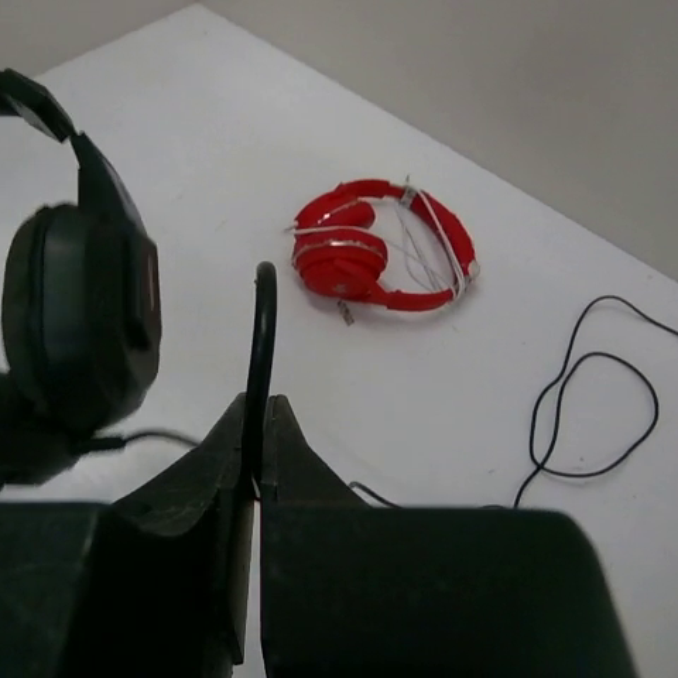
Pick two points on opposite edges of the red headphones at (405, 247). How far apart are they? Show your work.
Real size: about 19.7 cm
Opposite edges: (294, 226), (475, 261)
Size in pixels = sqrt((475 - 294)^2 + (261 - 226)^2) = 184 px
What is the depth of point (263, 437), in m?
0.109
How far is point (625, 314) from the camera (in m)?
0.602
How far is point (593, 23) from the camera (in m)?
0.527
